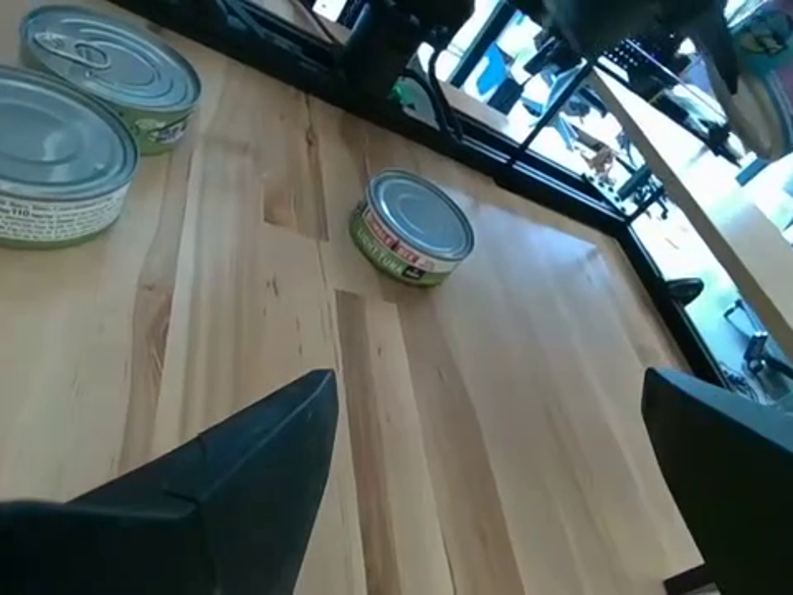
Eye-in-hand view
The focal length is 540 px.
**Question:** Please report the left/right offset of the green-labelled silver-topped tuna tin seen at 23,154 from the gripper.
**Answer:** 19.0 centimetres to the left

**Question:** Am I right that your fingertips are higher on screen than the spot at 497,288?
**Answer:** no

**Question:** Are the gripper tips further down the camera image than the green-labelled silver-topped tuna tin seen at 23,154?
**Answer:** yes

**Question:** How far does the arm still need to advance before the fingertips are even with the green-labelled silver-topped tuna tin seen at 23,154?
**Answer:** 13.4 centimetres

